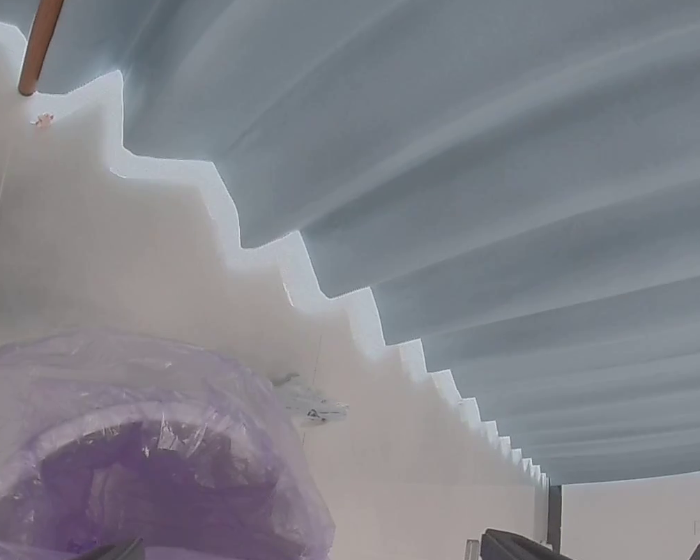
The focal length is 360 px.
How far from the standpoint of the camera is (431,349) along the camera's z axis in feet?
2.845

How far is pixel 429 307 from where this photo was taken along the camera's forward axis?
0.698 meters

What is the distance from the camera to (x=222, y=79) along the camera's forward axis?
15.13 inches

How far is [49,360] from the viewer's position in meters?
0.147

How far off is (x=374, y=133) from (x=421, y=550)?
0.863 metres

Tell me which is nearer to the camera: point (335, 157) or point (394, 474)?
point (335, 157)

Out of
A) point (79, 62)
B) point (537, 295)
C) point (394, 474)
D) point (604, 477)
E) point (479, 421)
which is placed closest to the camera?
point (79, 62)

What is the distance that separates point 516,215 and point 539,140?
100mm

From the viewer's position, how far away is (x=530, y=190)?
0.445 metres

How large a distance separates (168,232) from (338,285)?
0.950 ft

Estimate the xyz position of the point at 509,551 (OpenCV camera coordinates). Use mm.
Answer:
(41, 63, 68)

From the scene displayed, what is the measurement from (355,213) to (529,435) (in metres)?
1.153

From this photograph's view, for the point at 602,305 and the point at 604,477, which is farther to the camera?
the point at 604,477

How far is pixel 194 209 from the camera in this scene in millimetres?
523

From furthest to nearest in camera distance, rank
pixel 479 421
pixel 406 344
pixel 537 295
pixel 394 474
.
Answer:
pixel 479 421 > pixel 406 344 > pixel 394 474 > pixel 537 295

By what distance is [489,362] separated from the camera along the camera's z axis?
0.798 m

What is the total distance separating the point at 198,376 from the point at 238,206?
386 mm

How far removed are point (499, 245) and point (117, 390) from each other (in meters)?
0.616

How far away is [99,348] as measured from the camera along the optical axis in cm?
17.7

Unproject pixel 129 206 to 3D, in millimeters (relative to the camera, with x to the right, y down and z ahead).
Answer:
(-292, -112, 439)

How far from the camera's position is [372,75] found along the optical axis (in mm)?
397

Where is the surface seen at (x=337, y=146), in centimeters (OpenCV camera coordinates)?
(-1.3, -16.0, 43.4)
